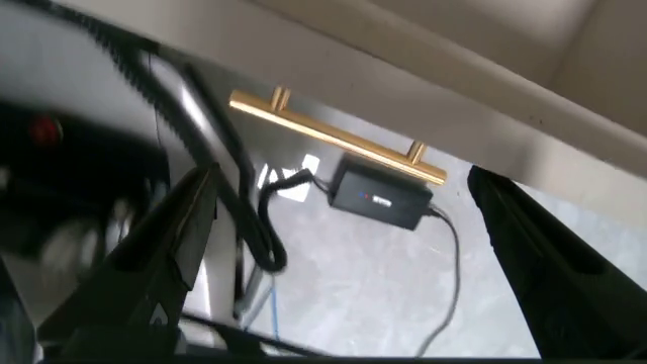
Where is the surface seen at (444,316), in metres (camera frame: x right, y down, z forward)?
(0.301, 0.340, 0.816)

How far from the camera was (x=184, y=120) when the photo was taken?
1.241 feet

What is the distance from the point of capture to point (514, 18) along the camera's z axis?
227 millimetres

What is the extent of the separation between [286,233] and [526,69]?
0.540 m

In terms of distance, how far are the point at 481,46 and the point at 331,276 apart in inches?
23.92

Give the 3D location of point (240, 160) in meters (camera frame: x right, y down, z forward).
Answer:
(-0.106, -0.025, 0.425)

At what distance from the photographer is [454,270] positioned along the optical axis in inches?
29.69

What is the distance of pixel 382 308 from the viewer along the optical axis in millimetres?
793

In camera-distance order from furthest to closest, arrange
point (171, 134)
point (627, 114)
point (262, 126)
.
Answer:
point (262, 126) → point (171, 134) → point (627, 114)

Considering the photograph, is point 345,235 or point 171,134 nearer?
point 171,134

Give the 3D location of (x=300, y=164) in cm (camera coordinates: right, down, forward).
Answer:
(-4.1, -2.9, 63.0)

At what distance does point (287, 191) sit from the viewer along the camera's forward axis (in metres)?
0.653

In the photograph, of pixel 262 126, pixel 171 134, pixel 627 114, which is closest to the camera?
pixel 627 114

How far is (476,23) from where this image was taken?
0.224 meters

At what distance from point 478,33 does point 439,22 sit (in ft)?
0.099

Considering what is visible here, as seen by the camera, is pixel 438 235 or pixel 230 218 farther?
pixel 438 235

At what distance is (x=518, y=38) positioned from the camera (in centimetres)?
23.1

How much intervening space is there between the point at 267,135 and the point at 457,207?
1.359 ft

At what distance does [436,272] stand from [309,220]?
0.320 metres

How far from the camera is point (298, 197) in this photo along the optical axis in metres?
0.660

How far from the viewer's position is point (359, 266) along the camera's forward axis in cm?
73.7

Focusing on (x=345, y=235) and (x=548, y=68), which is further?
(x=345, y=235)

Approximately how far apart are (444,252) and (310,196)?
32.7cm
